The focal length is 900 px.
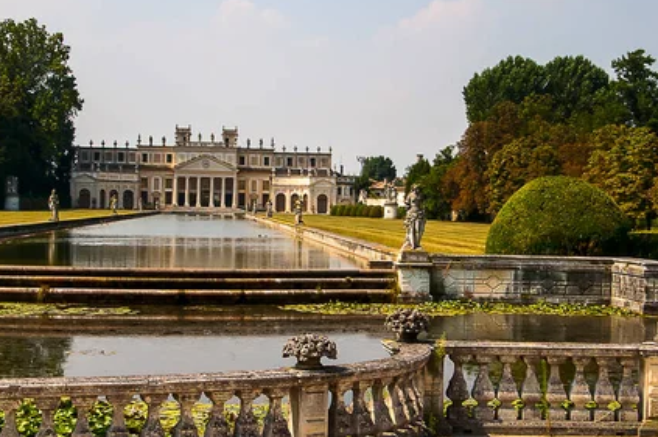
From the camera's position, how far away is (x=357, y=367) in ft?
21.9

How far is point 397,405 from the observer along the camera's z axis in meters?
7.20

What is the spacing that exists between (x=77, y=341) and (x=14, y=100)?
72.1m

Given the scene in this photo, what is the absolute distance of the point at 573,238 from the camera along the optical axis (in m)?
21.8

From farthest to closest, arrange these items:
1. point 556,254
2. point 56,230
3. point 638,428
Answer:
point 56,230 → point 556,254 → point 638,428

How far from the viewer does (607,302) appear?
19372 millimetres

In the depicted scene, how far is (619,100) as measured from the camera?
76.3 m

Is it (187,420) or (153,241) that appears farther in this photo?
(153,241)

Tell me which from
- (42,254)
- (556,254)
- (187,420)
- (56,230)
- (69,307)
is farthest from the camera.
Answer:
(56,230)

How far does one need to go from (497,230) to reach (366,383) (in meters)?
16.2

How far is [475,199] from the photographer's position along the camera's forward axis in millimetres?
68759

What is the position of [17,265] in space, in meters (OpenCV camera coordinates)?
(-7.19, 1.08, 20.88)

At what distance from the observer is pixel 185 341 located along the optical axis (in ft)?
44.0

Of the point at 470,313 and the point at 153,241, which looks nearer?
the point at 470,313

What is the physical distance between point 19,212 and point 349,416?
7005 cm

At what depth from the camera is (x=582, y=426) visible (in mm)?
8128

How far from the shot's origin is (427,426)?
7844 millimetres

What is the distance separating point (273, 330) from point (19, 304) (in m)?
5.35

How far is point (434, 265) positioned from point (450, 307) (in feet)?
3.98

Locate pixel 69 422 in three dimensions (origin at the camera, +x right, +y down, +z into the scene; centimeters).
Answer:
(-207, 163, 721)

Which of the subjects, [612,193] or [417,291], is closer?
[417,291]

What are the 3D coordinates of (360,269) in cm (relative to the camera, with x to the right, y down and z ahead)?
(73, 121, 2121)

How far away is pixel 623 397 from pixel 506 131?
64.4m
